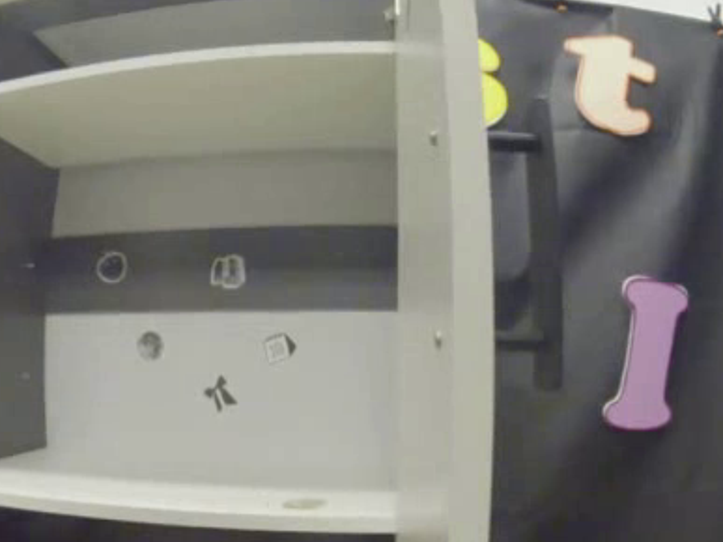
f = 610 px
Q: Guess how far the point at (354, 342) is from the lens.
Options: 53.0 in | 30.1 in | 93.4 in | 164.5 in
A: 30.1 in
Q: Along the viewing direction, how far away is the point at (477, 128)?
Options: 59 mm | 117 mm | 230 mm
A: 230 mm
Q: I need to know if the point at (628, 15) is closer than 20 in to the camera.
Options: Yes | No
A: No
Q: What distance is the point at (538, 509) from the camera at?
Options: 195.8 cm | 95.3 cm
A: 95.3 cm
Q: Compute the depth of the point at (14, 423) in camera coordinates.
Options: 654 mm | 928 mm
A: 654 mm
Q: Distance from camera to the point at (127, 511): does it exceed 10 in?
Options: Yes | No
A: Yes
